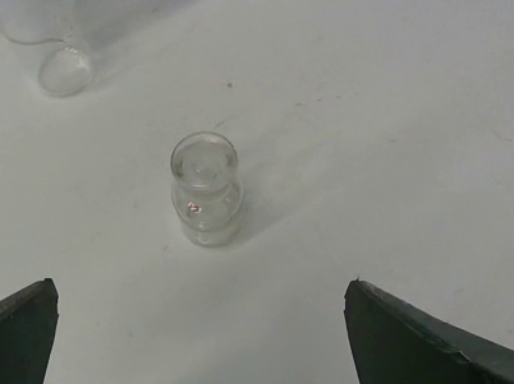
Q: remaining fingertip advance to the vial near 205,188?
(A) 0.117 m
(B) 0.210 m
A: (A) 0.117 m
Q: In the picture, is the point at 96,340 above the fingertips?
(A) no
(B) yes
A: (A) no
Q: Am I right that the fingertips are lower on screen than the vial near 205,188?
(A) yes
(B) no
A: (A) yes
